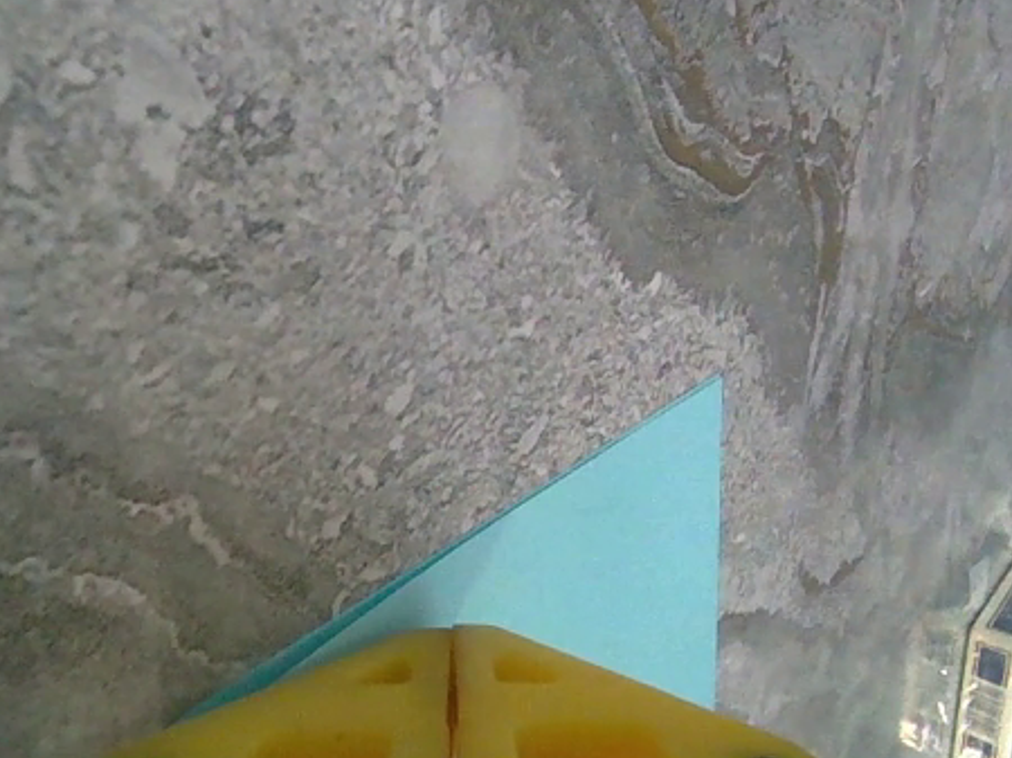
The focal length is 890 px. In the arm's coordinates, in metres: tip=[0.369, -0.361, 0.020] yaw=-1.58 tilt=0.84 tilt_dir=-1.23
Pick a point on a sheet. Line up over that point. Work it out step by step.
Sheet: at (603, 567)
Spot straight below the gripper: (422, 662)
Offset right in the picture ≈ 0.033 m
Offset up in the picture ≈ 0.000 m
Picture right, in the arm's axes = (cos(yaw), sin(yaw)) = (cos(-1.58), sin(-1.58)) = (-0.009, -1.000)
Picture up, in the arm's axes = (-sin(yaw), cos(yaw)) = (1.000, -0.009)
Move = offset right × picture right + offset up × picture up = 0.033 × (-0.009, -1.000) + 0.000 × (1.000, -0.009) = (0.000, -0.033) m
Goal = tip + move = (0.369, -0.361) + (0.000, -0.033) = (0.369, -0.394) m
Distance to move = √(0.000² + (-0.033)²) = 0.033 m
Lined up to begin with (within 0.02 m)? 0.033 ≥ 0.02, so no
